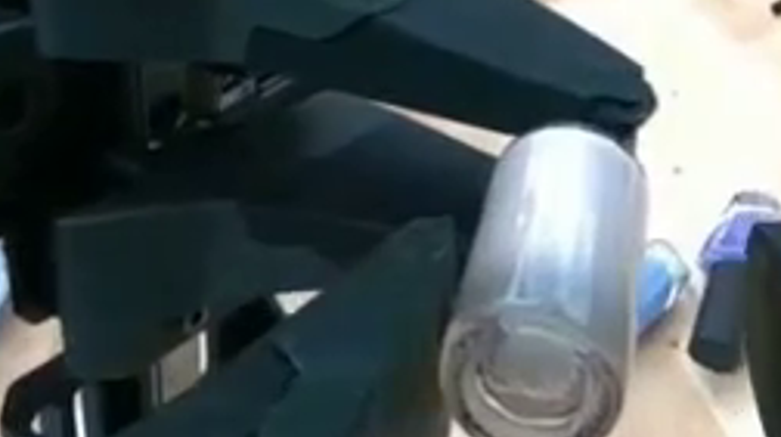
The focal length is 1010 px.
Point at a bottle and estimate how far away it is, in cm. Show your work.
Pixel: (543, 314)
Endpoints: (467, 270), (634, 318)
Size in pixels = sqrt((634 - 467)^2 + (318 - 270)^2) = 174 px
Physical size: about 1.7 cm
Depth = focal length * physical size / size in pixels = 1010 * 1.7 / 174 = 9.9 cm
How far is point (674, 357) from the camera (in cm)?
30.6
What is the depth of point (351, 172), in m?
0.137
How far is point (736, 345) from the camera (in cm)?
28.9
